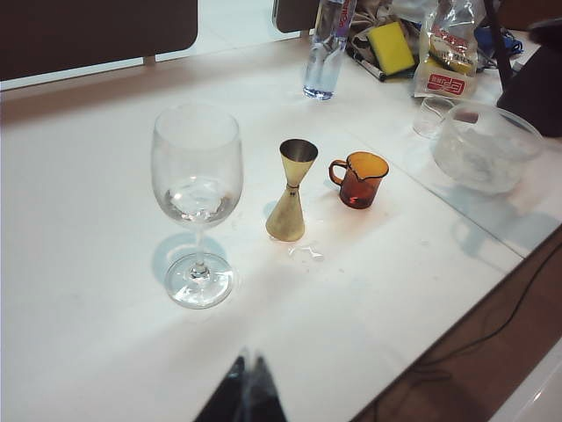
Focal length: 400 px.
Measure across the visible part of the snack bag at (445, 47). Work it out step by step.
Real size ≈ 12.4 cm
Edges: (420, 45), (476, 51)
Apparent size = √((476 - 420)² + (51 - 45)²) = 56 px
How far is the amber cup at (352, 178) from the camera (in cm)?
56.6
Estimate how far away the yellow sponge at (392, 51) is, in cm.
84.2
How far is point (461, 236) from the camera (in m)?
0.555
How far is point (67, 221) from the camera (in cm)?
47.8
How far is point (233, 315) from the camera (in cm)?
42.0
